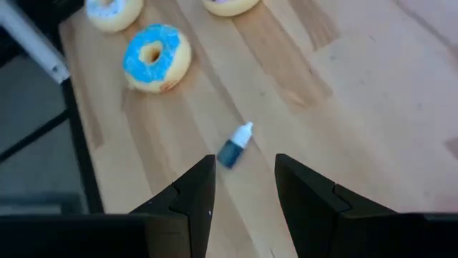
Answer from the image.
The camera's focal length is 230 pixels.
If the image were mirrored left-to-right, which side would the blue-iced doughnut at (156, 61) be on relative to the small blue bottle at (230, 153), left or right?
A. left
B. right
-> B
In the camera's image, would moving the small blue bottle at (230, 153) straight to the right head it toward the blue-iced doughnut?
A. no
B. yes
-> A
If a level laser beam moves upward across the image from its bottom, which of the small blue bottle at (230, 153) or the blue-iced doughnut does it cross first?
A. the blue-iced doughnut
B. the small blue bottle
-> B
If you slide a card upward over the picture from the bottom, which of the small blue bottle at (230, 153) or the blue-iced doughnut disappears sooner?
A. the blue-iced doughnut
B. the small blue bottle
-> B
